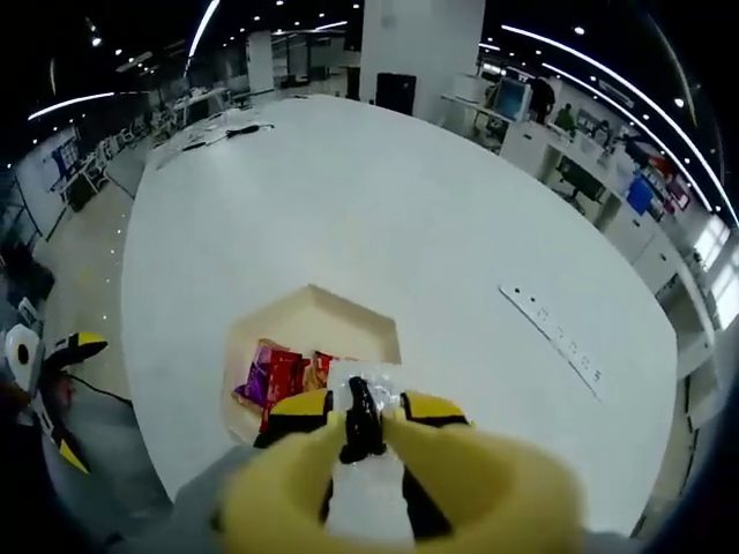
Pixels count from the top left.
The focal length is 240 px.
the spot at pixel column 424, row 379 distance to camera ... 10 in
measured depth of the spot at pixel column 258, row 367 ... 9 in
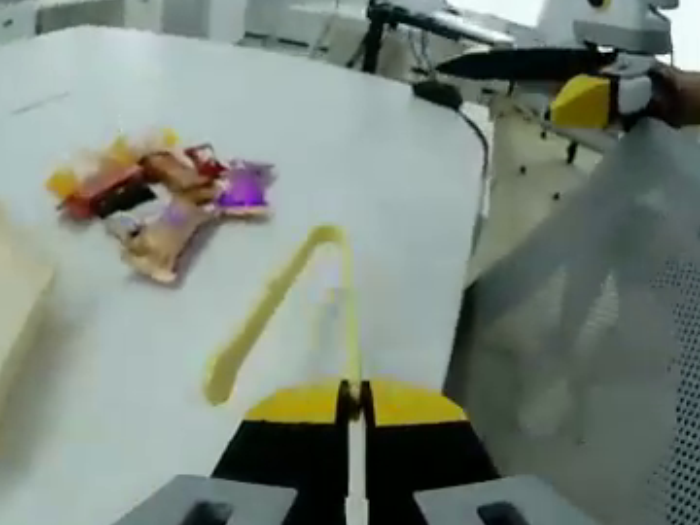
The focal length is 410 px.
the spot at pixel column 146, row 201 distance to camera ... 12 in
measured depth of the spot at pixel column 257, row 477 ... 3 in
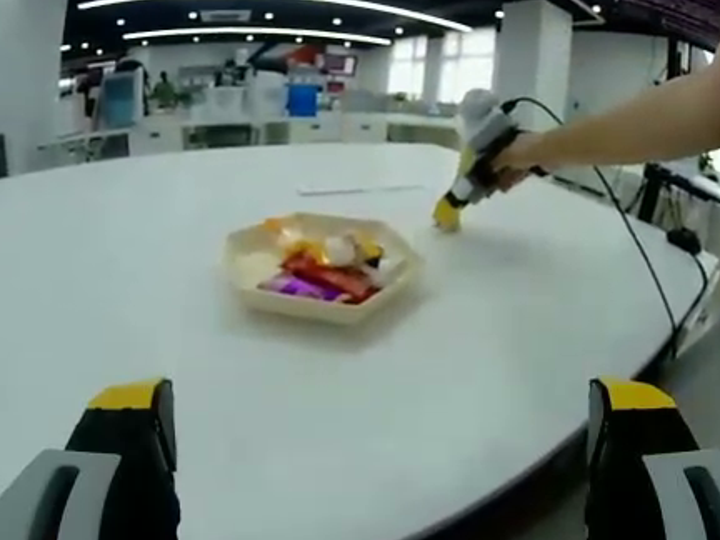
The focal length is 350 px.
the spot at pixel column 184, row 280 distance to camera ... 13 in
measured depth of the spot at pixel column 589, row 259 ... 18 in
